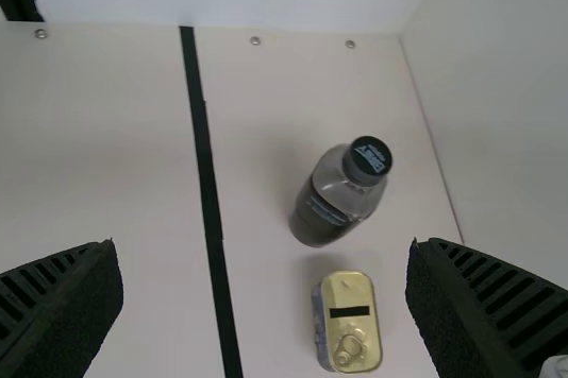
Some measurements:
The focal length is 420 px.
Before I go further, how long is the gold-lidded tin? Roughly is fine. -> Around 4 inches long.
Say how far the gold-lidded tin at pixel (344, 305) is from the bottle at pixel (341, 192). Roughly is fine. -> About 5 inches.
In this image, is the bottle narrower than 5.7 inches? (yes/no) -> yes
